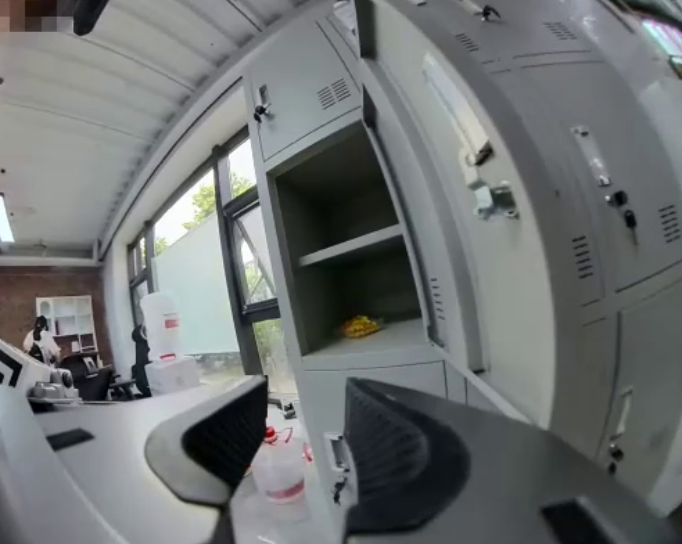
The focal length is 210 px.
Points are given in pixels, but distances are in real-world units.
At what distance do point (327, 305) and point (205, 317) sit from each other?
1.612 metres

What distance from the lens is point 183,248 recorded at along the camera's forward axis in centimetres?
175.2

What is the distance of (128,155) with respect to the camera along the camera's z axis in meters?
1.302

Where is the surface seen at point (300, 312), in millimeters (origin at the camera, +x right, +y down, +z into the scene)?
(-84, 84, 423)

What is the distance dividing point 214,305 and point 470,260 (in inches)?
72.88

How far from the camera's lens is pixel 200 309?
1.642 metres

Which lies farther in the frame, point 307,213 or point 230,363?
point 230,363

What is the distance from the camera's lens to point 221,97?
1.147 m

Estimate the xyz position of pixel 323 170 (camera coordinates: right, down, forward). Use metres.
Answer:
(-0.038, -0.254, 0.495)

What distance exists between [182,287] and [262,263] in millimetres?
1135

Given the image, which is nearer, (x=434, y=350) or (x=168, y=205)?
(x=434, y=350)

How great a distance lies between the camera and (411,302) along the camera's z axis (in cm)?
71.3

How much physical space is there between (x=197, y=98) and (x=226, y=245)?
3.964ft

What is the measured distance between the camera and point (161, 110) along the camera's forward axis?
1114 millimetres

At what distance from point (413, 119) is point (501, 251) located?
16.7 centimetres

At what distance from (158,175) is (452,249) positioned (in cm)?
245.6

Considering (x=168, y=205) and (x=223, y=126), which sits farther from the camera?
(x=168, y=205)

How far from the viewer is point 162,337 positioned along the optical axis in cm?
104.7

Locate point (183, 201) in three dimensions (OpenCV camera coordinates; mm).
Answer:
(-1654, -780, 1791)

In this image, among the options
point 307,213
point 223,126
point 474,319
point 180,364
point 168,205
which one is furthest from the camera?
point 168,205

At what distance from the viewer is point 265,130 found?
443mm

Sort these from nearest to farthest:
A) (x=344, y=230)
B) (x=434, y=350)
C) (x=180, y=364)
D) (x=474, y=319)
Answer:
(x=474, y=319) → (x=434, y=350) → (x=344, y=230) → (x=180, y=364)

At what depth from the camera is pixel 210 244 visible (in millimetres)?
1581
